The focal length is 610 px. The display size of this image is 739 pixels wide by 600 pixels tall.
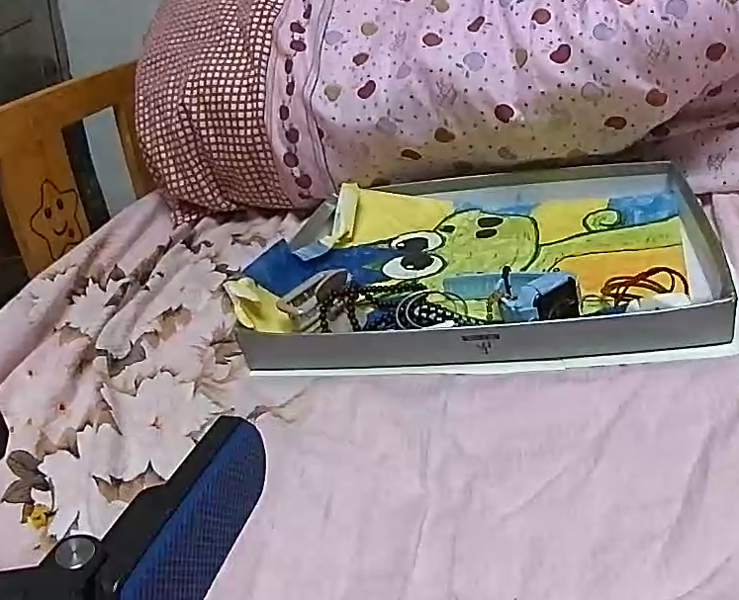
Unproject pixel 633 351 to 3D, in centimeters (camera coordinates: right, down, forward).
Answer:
(16.3, 3.4, 35.4)

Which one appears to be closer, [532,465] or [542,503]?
[542,503]

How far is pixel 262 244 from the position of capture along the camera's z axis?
65.9 centimetres

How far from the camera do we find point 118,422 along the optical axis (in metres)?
0.414

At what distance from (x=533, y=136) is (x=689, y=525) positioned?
0.383 meters

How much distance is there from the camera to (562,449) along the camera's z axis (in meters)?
0.302

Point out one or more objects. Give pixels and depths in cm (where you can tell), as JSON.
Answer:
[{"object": "tray", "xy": [490, 347], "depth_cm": 37.8}, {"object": "jewelry", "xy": [438, 312]}]

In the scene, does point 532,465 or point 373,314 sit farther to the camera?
point 373,314

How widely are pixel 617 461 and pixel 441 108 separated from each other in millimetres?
363

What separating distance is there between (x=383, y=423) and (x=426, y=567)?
0.111 metres

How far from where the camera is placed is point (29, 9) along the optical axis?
4.620 feet

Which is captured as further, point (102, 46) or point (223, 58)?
point (102, 46)

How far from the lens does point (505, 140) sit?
0.532 metres

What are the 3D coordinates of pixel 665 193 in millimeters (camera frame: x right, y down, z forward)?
(270, -97, 506)

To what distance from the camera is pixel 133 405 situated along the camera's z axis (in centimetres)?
43.4

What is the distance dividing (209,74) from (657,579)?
2.107ft

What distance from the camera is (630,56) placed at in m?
0.443

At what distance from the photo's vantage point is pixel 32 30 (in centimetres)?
143.8
